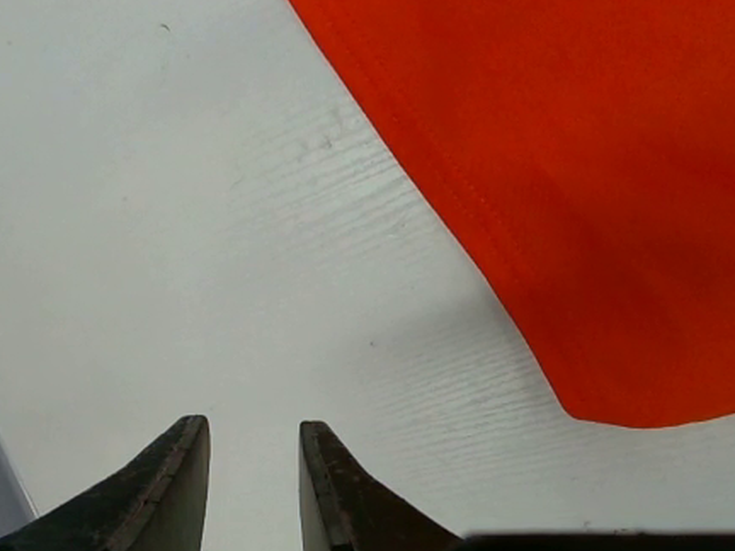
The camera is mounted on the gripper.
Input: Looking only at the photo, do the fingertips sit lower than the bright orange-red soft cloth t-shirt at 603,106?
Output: yes
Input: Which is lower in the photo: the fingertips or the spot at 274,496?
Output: the spot at 274,496
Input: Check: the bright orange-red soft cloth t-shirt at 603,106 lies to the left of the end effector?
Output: no
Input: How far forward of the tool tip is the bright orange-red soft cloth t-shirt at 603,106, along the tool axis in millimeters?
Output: roughly 115 mm
